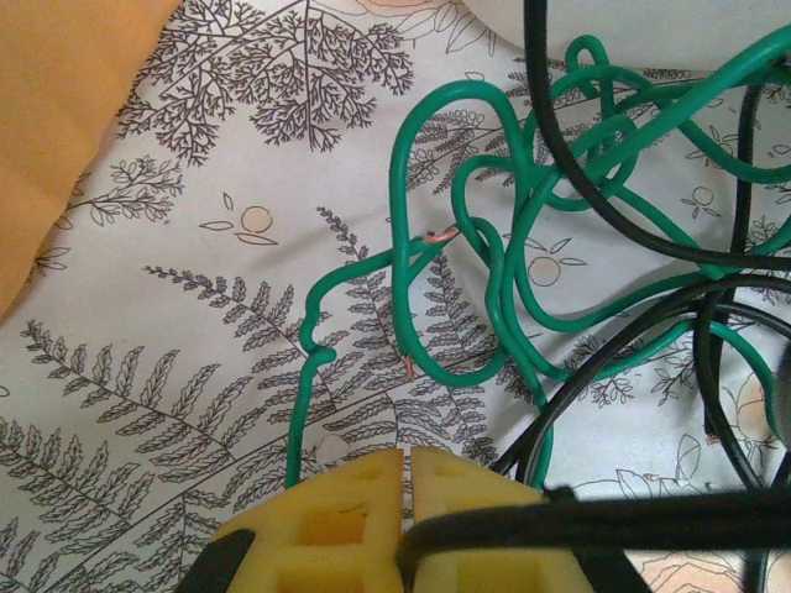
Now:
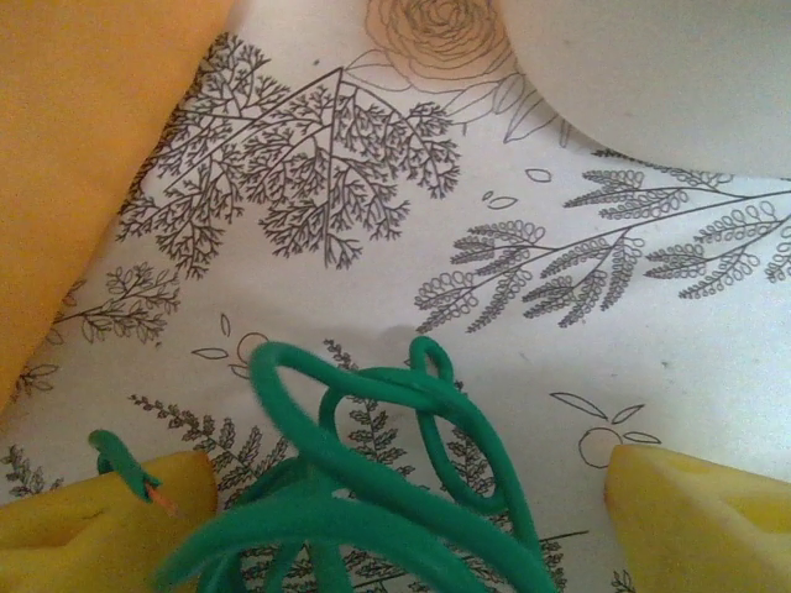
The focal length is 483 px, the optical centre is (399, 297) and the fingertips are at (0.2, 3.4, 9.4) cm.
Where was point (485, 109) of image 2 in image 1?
[428, 28]
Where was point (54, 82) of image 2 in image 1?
out of view
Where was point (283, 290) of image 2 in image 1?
[277, 171]
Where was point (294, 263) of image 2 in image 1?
[284, 149]
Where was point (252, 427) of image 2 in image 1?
[261, 282]
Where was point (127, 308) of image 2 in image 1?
[134, 194]
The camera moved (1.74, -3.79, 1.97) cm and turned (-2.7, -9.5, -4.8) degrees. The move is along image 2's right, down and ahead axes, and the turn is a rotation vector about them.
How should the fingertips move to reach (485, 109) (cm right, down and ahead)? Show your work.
Same point in image 1: (428, 28)
Lens distortion: small
Corrected for the turn = (428, 28) rotated by (2.7, 9.5, 4.8) degrees = (537, -4)
Shift in y = -4 - 109 = -113 px
Pixels from centre = -4 - 297 = -301 px
Depth = (focal length * move down - pixels from centre * move ahead) / shift = (483 * (-3.79) - (-301) * 1.97) / (-113) = (-1830.57 - (-592.97)) / (-113) = -1237.6 / (-113) = 11.0 cm
Right of the camera = (x - centre x) * depth / focal length = (485 - 399) * 11.0 / 483 = 2.0 cm
Down from the camera = (y - centre y) * depth / focal length = (109 - 297) * 11.0 / 483 = -4.3 cm
From the fingertips = (right, down, depth) - fingertips = (2.0, -4.3, 11.0) - (0.2, 3.4, 9.4) = (1.8, -7.7, 1.6) cm
Is that point where the fingertips would close? no
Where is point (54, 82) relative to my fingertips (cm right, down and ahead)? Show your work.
Same point in image 1: out of view, so can't triangulate
Estimated depth: about 7.9 cm
Right of the camera = (x - centre x) * depth / focal length = (54 - 399) * 7.9 / 483 = -5.6 cm
Down from the camera = (y - centre y) * depth / focal length = (82 - 297) * 7.9 / 483 = -3.5 cm
From the fingertips = (right, down, depth) - fingertips = (-5.6, -3.5, 7.9) - (0.2, 3.4, 9.4) = (-5.8, -6.9, -1.5) cm
Is that point where the fingertips would close? no
